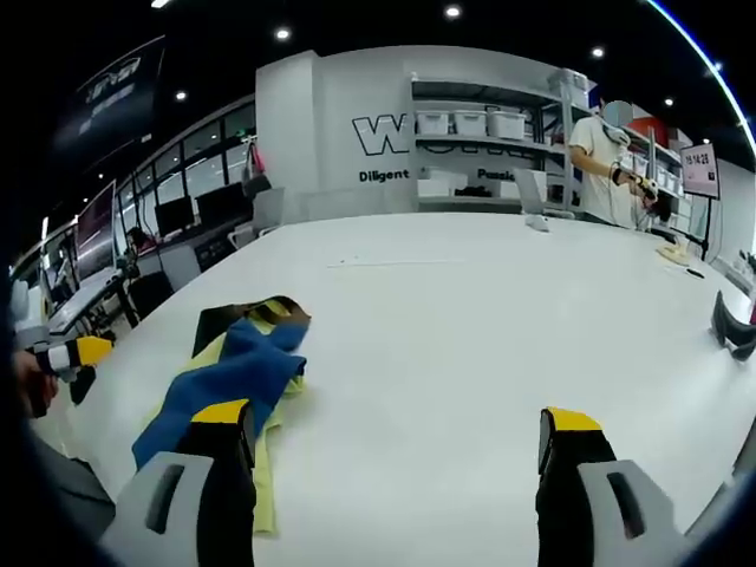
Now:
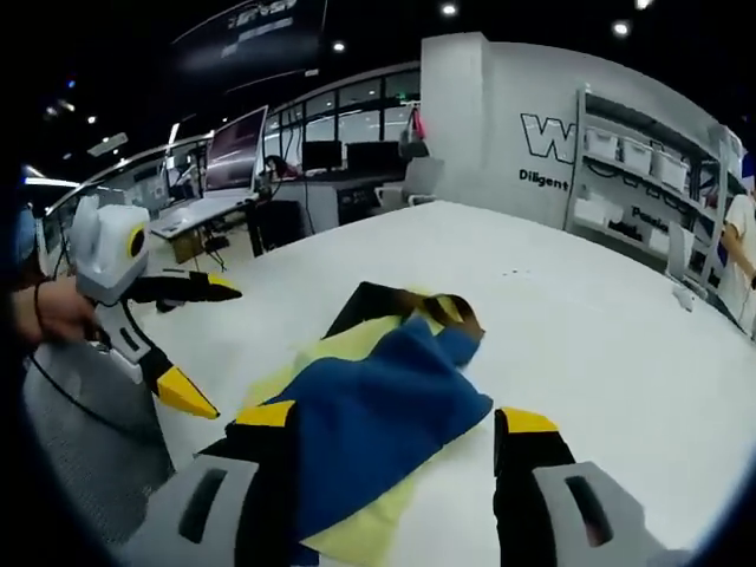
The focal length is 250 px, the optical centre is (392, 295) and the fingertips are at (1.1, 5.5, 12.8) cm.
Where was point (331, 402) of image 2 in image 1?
[188, 400]
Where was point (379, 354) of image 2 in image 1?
[221, 358]
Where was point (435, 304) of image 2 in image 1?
[265, 309]
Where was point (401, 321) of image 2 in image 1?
[229, 328]
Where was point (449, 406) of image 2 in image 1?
[264, 372]
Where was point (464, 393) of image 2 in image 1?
[275, 359]
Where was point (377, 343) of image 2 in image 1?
[220, 351]
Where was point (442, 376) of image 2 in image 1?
[253, 351]
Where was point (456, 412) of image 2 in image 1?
[271, 375]
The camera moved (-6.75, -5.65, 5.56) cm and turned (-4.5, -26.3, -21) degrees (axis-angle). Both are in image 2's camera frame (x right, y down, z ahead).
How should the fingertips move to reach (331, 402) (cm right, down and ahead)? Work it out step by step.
Match in image 1: (188, 400)
Lens distortion: noticeable, but triangulation still works here
With the camera's turn undone = (188, 400) rotated by (4.5, 26.3, 21) degrees = (321, 315)
Shift in y = 315 - 402 = -87 px
Pixels from centre = 315 - 295 = 20 px
Depth = (focal length * move down - pixels from centre * move ahead) / shift = (250 * (-5.65) - 20 * 5.56) / (-87) = (-1412.5 - 111.2) / (-87) = -1523.7 / (-87) = 17.5 cm
Right of the camera ~ -4.7 cm
Down from the camera ~ 8.1 cm
From the fingertips = (right, down, depth) - fingertips = (-4.7, 8.1, 17.5) - (1.1, 5.5, 12.8) = (-5.8, 2.6, 4.7) cm
Would closing now pinch that exact spot? no
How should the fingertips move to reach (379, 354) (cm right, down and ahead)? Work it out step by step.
Match in image 1: (221, 358)
Lens distortion: noticeable, but triangulation still works here
With the camera's turn undone = (221, 358) rotated by (4.5, 26.3, 21) degrees = (350, 294)
Shift in y = 294 - 354 = -60 px
Pixels from centre = 294 - 295 = -1 px
Depth = (focal length * move down - pixels from centre * move ahead) / shift = (250 * (-5.65) - (-1) * 5.56) / (-60) = (-1412.5 - (-5.56)) / (-60) = -1406.94 / (-60) = 23.4 cm
Right of the camera = (x - centre x) * depth / focal length = (379 - 392) * 23.4 / 250 = -1.2 cm
Down from the camera = (y - centre y) * depth / focal length = (354 - 295) * 23.4 / 250 = 5.5 cm
From the fingertips = (right, down, depth) - fingertips = (-1.2, 5.5, 23.4) - (1.1, 5.5, 12.8) = (-2.3, 0.0, 10.6) cm
Would closing now pinch that exact spot? no
